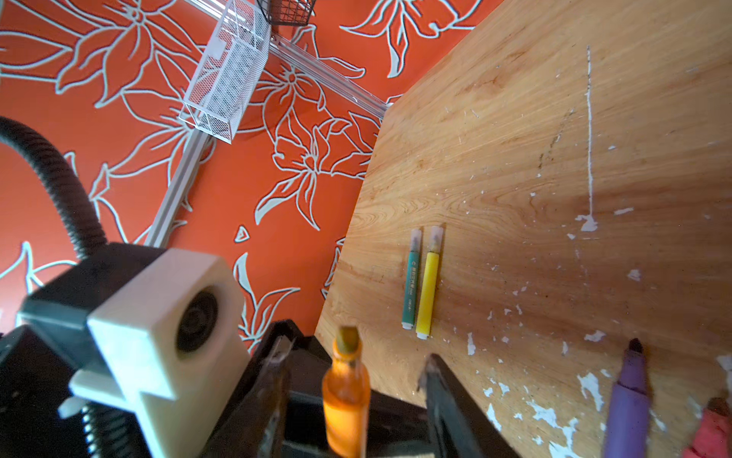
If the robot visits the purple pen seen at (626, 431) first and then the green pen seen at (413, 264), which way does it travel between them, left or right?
left
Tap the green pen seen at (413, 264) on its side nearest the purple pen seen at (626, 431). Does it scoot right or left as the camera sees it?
left
